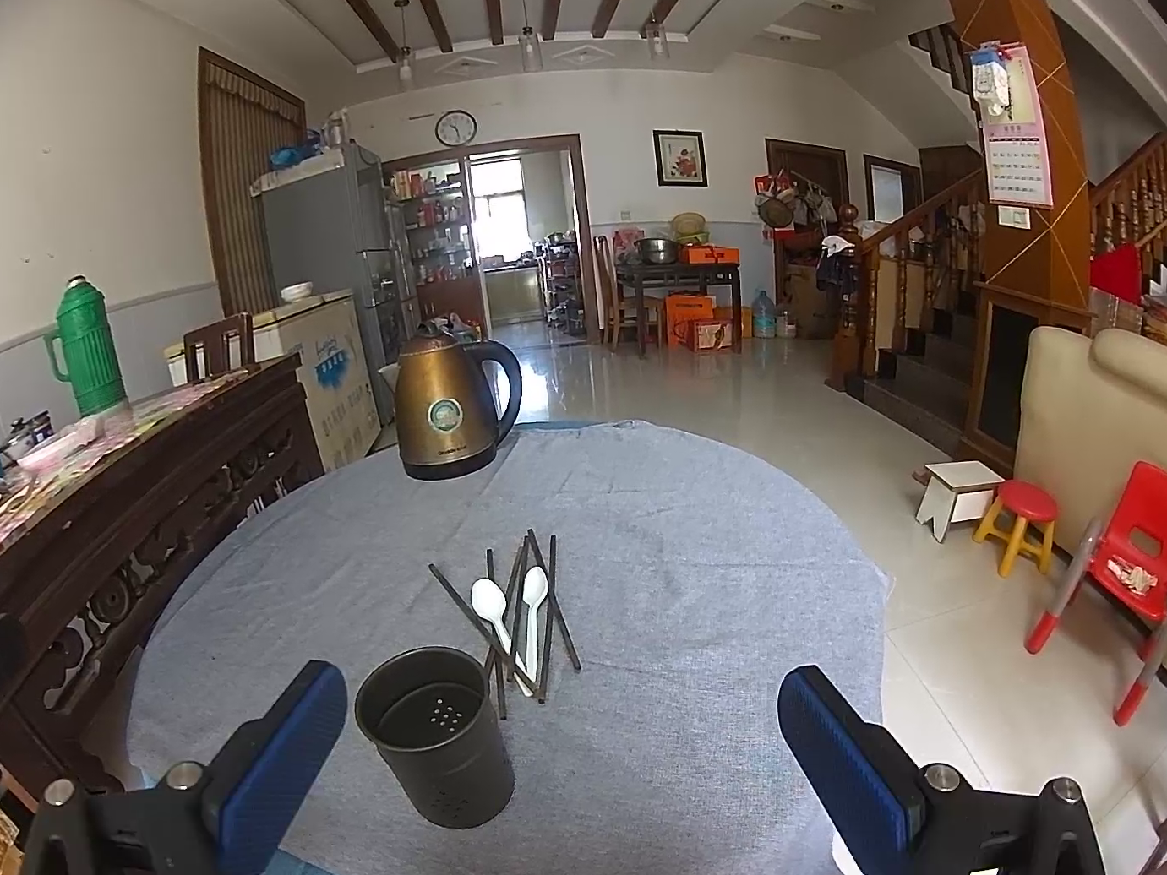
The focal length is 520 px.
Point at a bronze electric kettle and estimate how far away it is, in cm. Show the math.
Location: (448, 423)
Edge pixels: (441, 330), (472, 470)
Size in pixels = sqrt((472 - 441)**2 + (470 - 330)**2) = 143 px
True size ~ 22.4 cm
Depth = focal length * true size / size in pixels = 520 * 22.4 / 143 = 81.5 cm
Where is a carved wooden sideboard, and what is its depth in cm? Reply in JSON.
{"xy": [157, 510], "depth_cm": 56.7}
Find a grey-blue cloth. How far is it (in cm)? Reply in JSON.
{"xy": [664, 823], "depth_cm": 28.4}
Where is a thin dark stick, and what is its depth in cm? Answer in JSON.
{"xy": [556, 610], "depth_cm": 48.0}
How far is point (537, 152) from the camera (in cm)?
401.8
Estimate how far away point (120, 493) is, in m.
0.489
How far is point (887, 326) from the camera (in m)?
2.670
